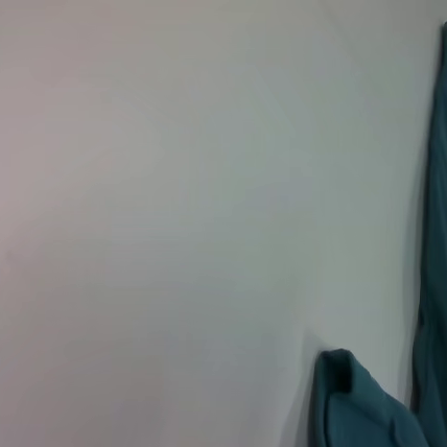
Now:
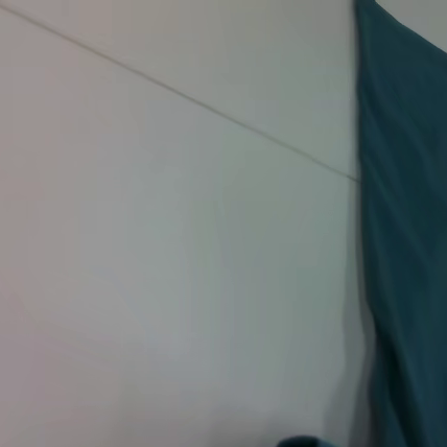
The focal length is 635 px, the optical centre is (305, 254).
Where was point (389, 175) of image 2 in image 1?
out of view
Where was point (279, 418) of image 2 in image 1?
[340, 313]
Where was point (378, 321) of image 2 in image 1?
[422, 287]
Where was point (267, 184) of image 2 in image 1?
[364, 113]
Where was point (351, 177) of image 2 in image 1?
[419, 157]
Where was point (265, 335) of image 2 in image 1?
[342, 234]
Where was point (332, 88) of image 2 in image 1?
[417, 79]
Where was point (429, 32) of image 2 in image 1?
out of view
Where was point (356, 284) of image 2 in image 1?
[410, 245]
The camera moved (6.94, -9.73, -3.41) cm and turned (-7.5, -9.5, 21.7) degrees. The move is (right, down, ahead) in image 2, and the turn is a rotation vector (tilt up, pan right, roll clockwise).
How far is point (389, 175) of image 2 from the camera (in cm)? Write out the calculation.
Match in image 1: out of view, so can't triangulate
Depth by eye: about 42.9 cm
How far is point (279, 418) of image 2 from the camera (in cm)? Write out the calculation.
Match in image 1: (340, 313)
Lens distortion: small
With the camera's turn undone = (340, 313) rotated by (7.5, 9.5, -21.7) degrees = (449, 194)
Parallax in y = 194 - 418 = -224 px
Pixels from centre = 194 - 254 = -60 px
Depth = (focal length * move down - pixels from centre * move ahead) / parallax = (635 * (-9.73) - (-60) * (-3.41)) / (-224) = (-6178.55 - 204.6) / (-224) = -6383.15 / (-224) = 28.5 cm
